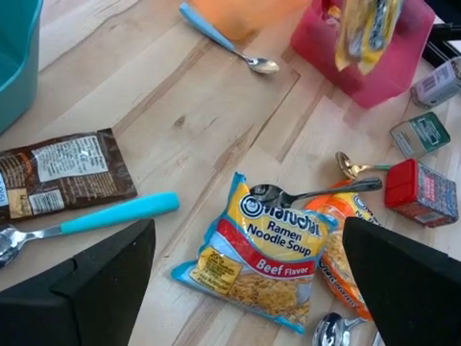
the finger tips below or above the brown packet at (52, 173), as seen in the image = below
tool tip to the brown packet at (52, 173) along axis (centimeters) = 16
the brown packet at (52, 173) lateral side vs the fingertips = left
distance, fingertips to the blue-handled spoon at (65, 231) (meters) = 0.21
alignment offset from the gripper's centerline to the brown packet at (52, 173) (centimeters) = left 16; down 4
